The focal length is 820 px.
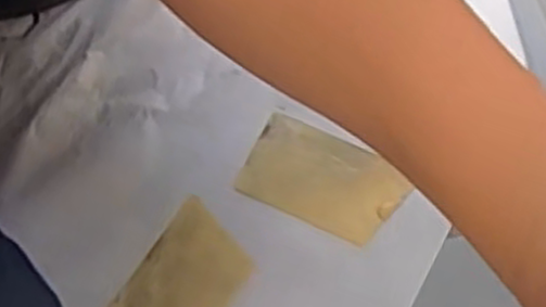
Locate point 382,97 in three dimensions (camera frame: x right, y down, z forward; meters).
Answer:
(0.040, -0.021, 0.301)

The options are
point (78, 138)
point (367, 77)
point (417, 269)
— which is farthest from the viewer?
point (78, 138)

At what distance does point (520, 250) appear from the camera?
276 millimetres

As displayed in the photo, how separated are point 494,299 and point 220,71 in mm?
283

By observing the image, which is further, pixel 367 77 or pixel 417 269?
pixel 417 269

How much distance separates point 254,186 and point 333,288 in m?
0.10

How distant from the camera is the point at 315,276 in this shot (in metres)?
0.60

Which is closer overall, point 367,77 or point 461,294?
point 367,77

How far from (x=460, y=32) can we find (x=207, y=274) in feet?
1.17

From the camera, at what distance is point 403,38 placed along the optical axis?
299 mm

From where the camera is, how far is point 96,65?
68.1 cm

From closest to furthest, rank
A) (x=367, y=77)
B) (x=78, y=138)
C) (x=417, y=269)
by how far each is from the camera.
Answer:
(x=367, y=77), (x=417, y=269), (x=78, y=138)

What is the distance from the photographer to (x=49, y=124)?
65.6 centimetres

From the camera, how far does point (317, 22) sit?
30.5 centimetres

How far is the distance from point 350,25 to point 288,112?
35.6 centimetres

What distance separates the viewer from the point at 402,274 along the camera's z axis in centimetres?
59.3

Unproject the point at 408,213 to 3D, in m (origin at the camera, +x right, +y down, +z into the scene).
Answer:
(0.103, 0.045, 0.617)

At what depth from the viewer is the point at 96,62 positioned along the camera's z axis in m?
0.68

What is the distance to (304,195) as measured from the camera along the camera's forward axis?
0.63 meters

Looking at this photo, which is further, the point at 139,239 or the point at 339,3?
the point at 139,239

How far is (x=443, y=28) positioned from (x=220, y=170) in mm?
358

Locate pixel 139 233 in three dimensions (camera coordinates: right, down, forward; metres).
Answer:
(-0.100, 0.060, 0.619)

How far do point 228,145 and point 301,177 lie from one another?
0.204ft
